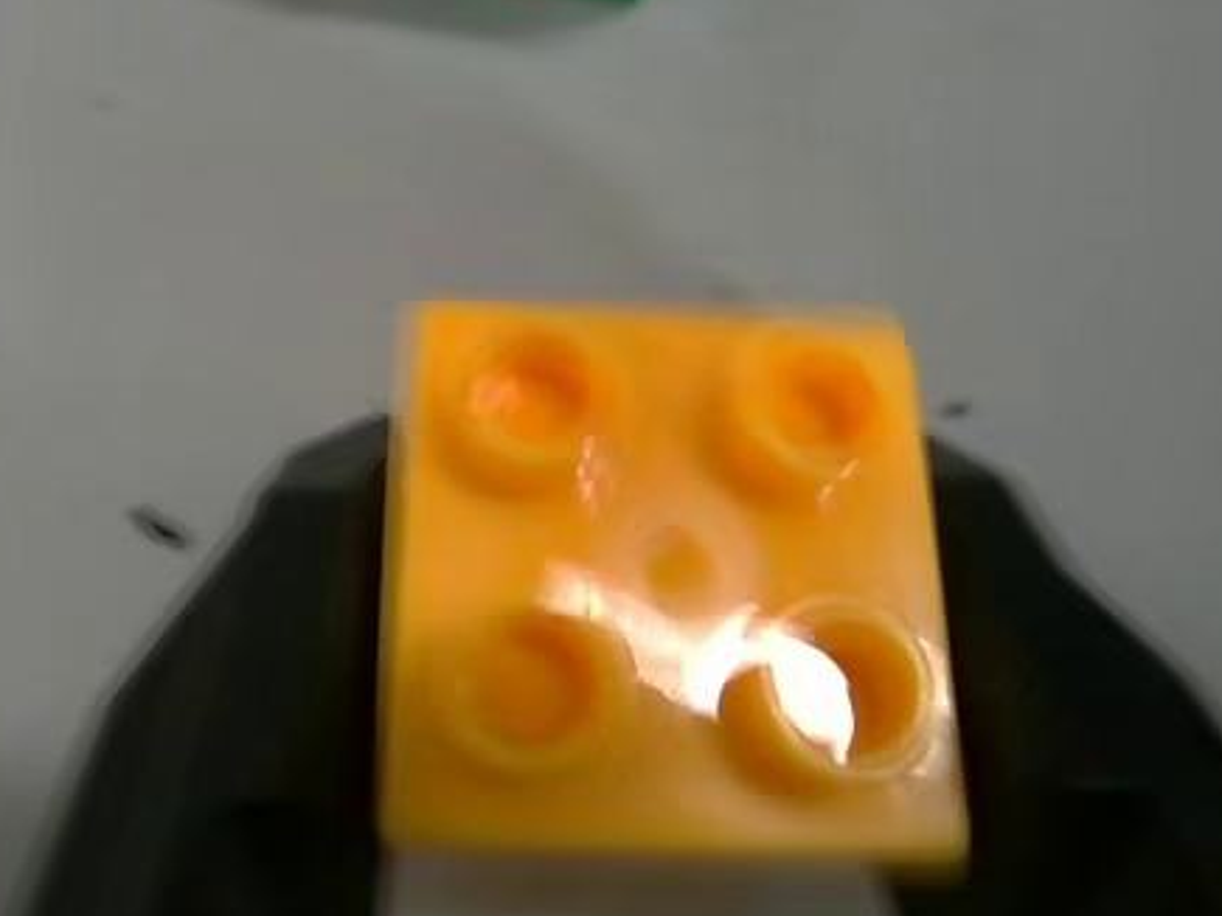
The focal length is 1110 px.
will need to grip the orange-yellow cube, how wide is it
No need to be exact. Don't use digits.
four centimetres
